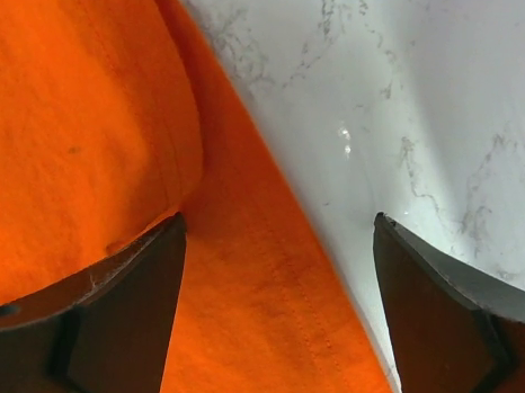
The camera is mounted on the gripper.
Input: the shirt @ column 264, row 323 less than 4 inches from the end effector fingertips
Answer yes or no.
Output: Yes.
